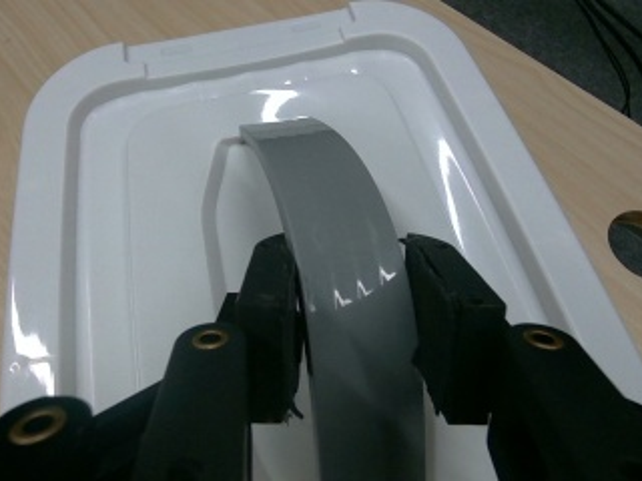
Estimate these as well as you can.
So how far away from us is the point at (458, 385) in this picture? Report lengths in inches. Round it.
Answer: approximately 3 in
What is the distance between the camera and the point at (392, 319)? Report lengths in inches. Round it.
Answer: approximately 4 in
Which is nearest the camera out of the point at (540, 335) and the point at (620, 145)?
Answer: the point at (540, 335)
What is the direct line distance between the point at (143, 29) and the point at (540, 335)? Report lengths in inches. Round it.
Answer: approximately 16 in
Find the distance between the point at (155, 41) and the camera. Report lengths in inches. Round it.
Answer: approximately 14 in
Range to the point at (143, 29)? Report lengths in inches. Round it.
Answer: approximately 14 in
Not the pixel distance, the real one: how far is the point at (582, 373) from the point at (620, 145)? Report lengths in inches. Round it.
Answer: approximately 13 in
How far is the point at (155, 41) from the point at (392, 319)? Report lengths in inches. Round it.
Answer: approximately 14 in
